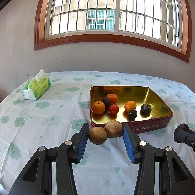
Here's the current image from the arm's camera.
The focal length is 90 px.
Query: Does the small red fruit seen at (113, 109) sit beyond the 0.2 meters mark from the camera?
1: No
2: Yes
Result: 2
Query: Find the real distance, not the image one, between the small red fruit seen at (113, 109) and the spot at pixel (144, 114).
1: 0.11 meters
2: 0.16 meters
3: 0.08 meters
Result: 1
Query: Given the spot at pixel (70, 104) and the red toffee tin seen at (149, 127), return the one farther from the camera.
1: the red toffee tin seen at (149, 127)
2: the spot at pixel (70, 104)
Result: 2
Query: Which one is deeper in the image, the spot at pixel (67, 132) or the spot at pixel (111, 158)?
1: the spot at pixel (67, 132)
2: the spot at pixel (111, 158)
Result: 1
